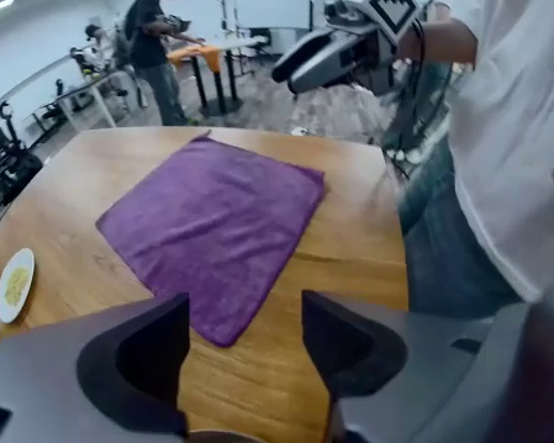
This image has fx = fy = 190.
Q1. Tell me the distance from the viewpoint to the surface at (270, 267). Use cm. Round it. Leave out the unit.
A1. 22

Q2. What's the range from the camera to the surface at (296, 323), in cm? Round it. Leave out the unit.
A2. 19

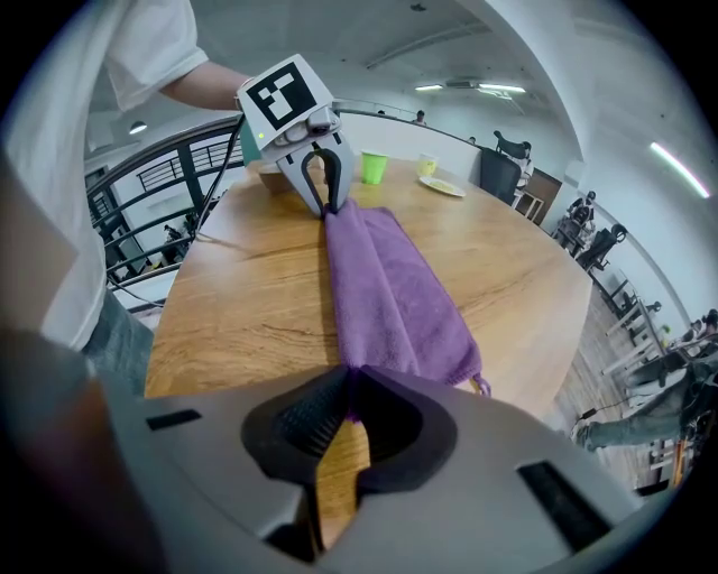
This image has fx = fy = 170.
Q3. Tell me the distance from the viewpoint to the towel at pixel (387, 286). Use cm. Round it. Leave out the unit.
A3. 16

Q4. What's the range from the camera to the surface at (404, 354), in cm? Round it. Leave out the unit.
A4. 12

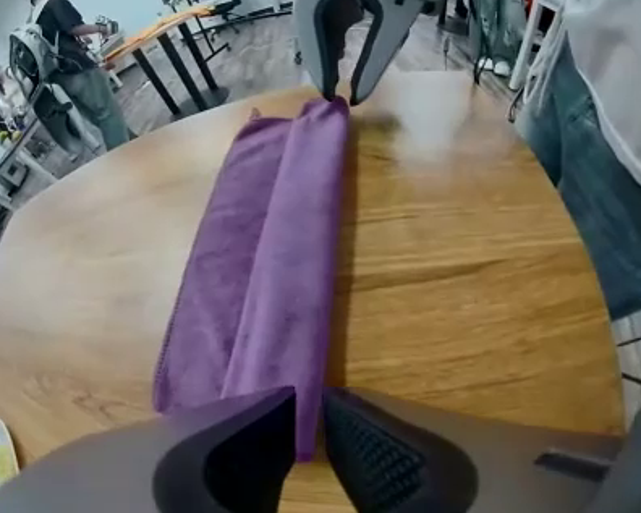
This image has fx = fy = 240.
Q5. Tell me the distance from the viewpoint to the towel at pixel (264, 262). Use cm. Round it. Leave out the unit.
A5. 16

Q6. What's the range from the camera to the surface at (450, 97), in cm? Round it. Leave out the unit.
A6. 23

